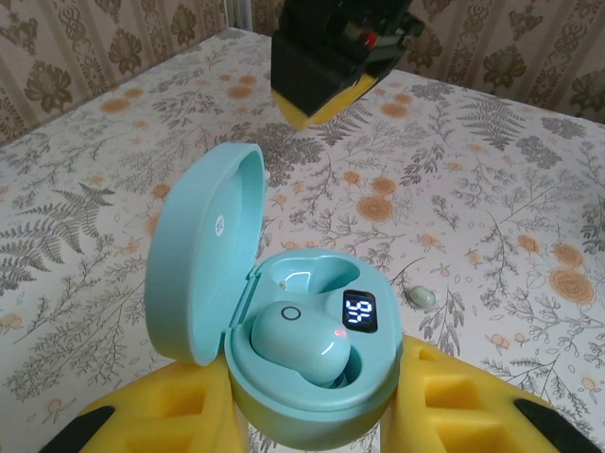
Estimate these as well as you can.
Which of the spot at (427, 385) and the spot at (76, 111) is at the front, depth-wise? spot at (427, 385)
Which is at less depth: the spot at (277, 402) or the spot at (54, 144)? spot at (277, 402)
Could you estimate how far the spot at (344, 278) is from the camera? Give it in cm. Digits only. 10.8
